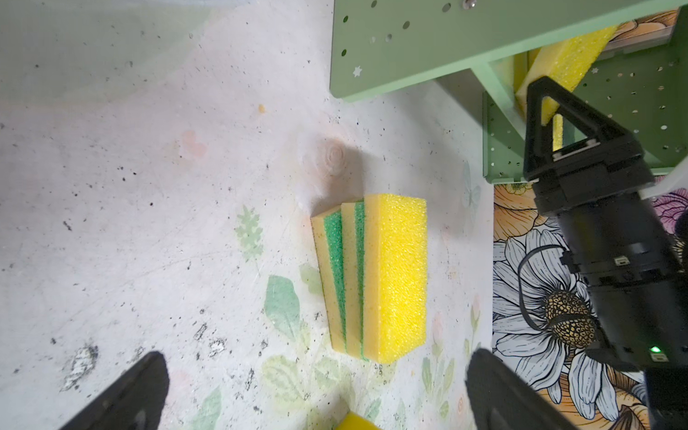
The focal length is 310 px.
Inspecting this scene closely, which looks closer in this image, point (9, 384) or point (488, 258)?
point (9, 384)

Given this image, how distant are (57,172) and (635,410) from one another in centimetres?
90.5

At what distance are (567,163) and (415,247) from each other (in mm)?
123

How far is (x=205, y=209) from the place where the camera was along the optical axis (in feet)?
0.60

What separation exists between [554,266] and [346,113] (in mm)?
654

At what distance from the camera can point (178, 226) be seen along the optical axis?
0.17m

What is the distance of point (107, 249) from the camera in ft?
0.47

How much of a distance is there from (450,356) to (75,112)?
539 mm

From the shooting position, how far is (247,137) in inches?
8.13

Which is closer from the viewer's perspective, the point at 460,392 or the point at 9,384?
the point at 9,384

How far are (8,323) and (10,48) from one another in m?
0.11

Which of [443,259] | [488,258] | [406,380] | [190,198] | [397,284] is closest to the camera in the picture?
[190,198]

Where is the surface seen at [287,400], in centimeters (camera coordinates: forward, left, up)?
(24.1, 4.4, -13.1)

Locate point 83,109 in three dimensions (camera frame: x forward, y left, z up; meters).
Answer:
(0.134, 0.124, 0.047)

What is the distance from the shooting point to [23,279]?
0.397 ft

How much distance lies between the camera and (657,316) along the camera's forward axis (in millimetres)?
228

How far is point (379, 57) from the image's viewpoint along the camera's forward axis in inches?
9.60

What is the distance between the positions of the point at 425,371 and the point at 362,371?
0.16m

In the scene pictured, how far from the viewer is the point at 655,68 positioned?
525 mm

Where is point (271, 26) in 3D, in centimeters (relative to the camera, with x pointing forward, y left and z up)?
(22.2, 5.5, 13.4)

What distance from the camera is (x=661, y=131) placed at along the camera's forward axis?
517mm

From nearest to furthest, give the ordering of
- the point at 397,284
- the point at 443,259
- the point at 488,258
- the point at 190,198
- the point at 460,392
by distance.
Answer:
the point at 190,198, the point at 397,284, the point at 443,259, the point at 460,392, the point at 488,258

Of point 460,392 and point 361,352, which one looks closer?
point 361,352
